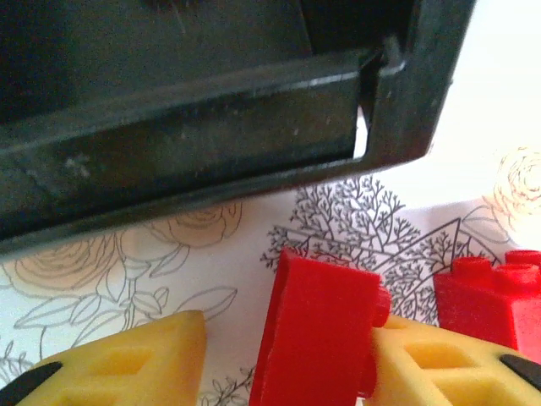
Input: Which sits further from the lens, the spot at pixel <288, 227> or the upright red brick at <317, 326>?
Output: the spot at pixel <288, 227>
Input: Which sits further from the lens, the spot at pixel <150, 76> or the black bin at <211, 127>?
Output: the spot at pixel <150, 76>
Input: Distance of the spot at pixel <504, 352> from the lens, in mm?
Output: 65 millimetres
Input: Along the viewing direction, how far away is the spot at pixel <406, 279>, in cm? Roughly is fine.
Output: 10 centimetres
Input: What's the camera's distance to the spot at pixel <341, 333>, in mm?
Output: 69 millimetres
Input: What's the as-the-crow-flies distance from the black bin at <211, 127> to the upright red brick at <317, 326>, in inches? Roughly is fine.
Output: 2 inches
